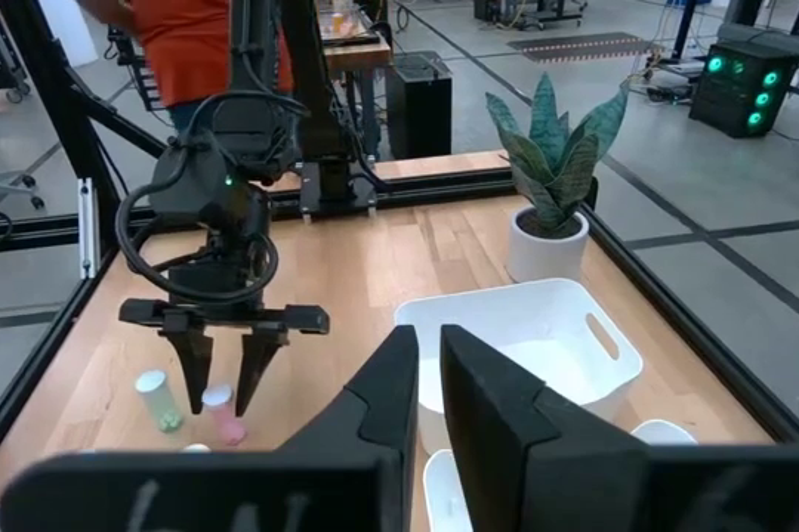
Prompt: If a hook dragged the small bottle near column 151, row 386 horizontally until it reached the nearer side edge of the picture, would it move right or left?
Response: Left

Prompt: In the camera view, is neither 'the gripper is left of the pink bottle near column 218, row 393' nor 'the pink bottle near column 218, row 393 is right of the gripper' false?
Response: No

